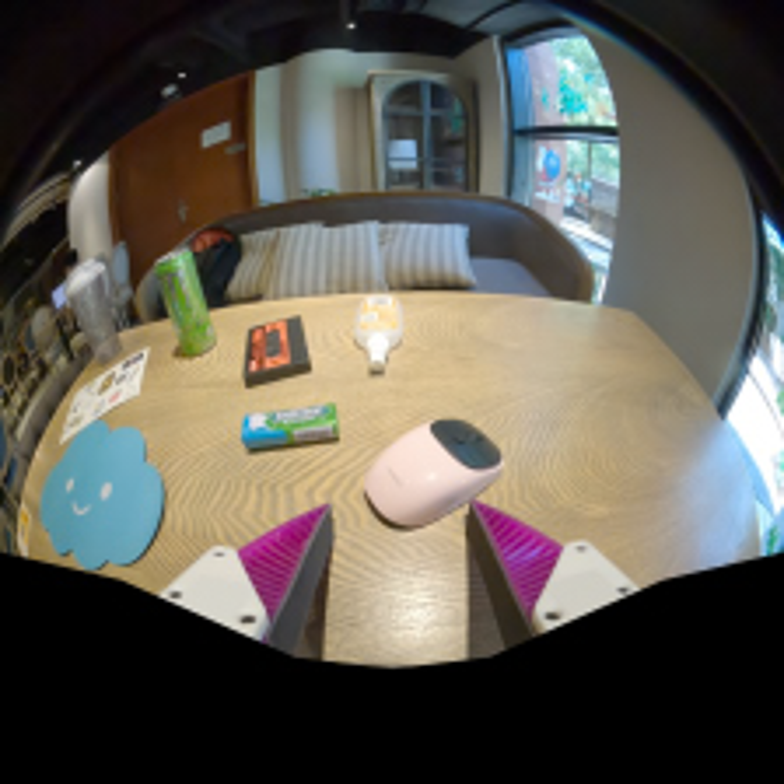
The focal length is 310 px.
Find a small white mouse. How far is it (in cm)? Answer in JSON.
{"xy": [435, 470], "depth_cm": 19.6}
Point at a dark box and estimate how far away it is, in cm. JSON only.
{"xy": [274, 348], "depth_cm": 34.1}
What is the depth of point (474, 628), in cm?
13.6
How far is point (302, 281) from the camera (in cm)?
99.9
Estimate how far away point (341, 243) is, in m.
1.073
